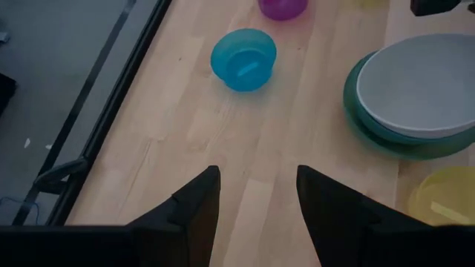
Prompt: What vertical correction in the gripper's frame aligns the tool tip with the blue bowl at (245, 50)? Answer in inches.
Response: 2.0in up

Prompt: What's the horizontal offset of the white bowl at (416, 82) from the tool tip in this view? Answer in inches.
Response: 8.9in to the right

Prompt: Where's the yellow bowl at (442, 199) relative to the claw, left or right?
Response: Right

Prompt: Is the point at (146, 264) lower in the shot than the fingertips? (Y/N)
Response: Y

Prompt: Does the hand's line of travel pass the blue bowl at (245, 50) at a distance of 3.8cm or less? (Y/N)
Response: N

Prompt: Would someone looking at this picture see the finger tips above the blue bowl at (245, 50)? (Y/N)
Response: N

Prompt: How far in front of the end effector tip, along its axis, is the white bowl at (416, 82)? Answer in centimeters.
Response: Approx. 22.7cm

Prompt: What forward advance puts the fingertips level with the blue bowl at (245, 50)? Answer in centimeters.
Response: Approx. 41.1cm

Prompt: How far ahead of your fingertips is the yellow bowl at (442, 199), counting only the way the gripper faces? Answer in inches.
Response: Approx. 7.4in

